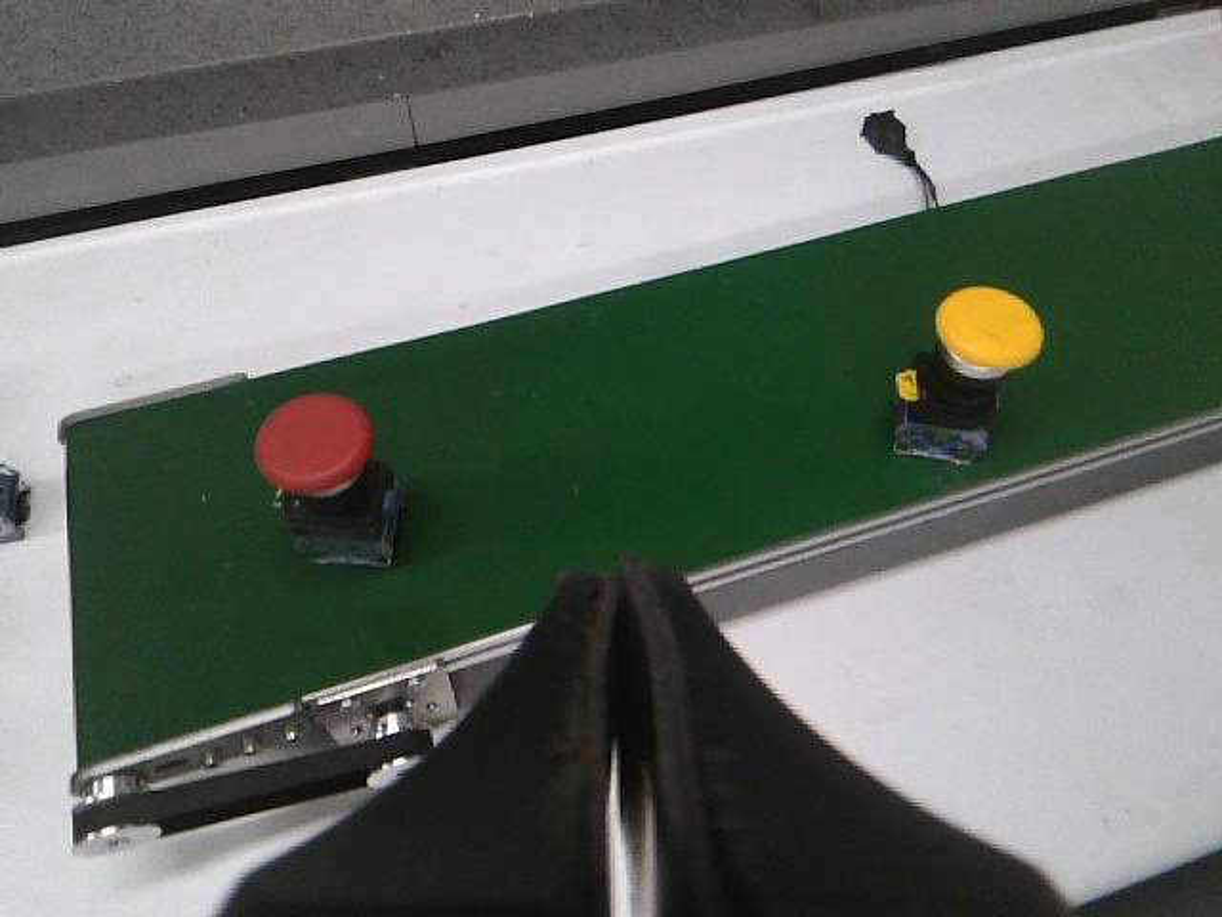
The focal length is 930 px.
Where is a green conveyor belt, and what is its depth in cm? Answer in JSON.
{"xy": [694, 419], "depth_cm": 40.5}
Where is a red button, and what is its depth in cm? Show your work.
Location: (316, 440)
Edge pixels: (256, 444), (373, 444)
Size in the image = 373 - 256 = 117 px
Physical size: about 3.8 cm
Distance from the camera = focal length * physical size / size in the image = 930 * 3.8 / 117 = 30.2 cm
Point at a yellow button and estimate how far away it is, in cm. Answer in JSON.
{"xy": [990, 329], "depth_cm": 33.6}
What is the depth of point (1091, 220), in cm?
46.8
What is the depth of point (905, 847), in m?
0.06
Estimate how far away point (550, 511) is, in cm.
38.1
